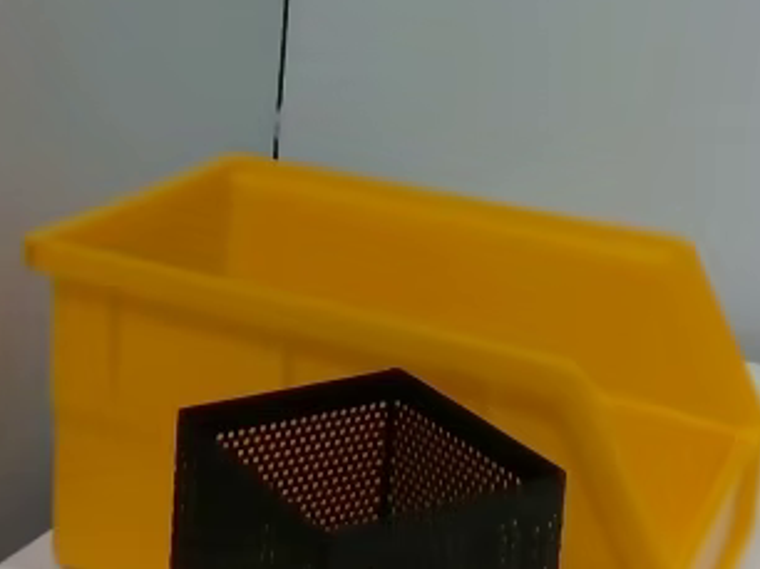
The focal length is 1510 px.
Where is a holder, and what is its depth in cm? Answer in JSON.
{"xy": [361, 547], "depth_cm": 33.3}
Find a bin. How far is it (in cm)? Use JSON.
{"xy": [423, 286], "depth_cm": 55.6}
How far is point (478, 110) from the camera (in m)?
0.797
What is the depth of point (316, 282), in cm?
57.4
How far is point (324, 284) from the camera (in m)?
0.572
